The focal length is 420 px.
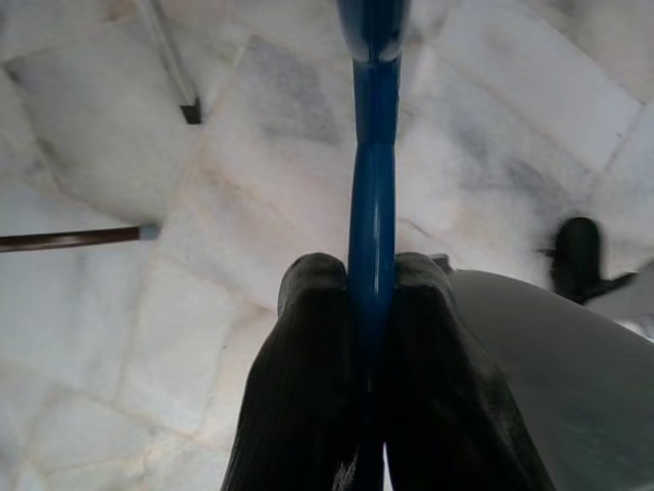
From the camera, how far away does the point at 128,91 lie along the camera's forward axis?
60.9cm

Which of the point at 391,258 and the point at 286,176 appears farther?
the point at 286,176

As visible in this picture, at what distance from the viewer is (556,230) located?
0.613 m

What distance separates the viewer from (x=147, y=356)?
64.4 centimetres

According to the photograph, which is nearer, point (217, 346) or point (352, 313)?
point (352, 313)

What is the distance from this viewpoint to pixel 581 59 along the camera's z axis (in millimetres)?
597

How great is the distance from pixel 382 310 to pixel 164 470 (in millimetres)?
736

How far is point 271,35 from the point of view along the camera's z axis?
599mm

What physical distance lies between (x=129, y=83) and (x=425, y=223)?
1.583ft

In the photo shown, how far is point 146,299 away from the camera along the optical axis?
63.6 cm

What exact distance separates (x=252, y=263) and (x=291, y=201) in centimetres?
11.0

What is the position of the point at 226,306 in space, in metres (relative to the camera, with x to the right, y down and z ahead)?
(-0.162, 0.093, 0.633)

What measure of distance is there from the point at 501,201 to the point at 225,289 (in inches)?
16.98

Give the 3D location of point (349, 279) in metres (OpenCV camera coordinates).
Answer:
(0.003, 0.006, 0.075)

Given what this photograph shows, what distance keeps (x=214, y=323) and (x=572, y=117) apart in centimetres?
61.3

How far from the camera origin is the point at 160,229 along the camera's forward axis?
24.65 inches

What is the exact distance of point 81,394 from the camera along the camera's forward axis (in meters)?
0.652

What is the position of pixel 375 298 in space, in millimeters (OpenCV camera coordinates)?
(7, 9, 72)

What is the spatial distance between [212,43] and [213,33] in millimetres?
15

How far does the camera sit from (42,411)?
0.656m
